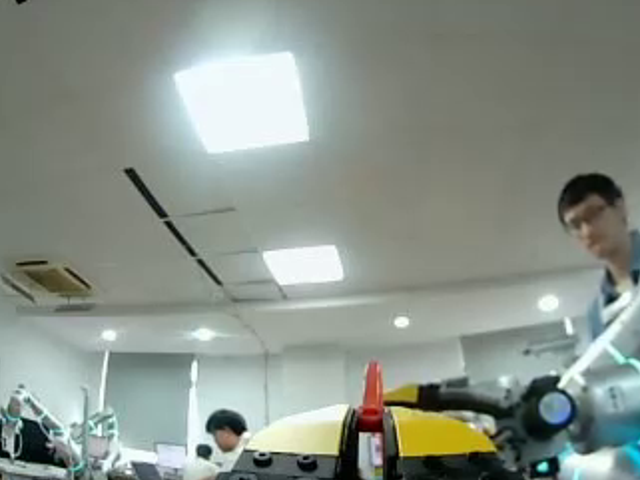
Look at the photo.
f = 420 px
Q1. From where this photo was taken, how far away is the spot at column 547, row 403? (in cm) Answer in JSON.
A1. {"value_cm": 32.4}

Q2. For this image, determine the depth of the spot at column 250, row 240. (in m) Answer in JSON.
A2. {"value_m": 3.223}

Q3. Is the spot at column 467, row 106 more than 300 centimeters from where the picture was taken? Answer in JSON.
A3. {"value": false}

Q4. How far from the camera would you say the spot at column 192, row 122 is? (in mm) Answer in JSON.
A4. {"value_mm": 2140}

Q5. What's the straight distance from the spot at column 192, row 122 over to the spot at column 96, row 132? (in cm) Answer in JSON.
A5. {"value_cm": 60.4}

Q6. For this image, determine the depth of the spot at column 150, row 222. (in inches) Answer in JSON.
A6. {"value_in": 115.8}

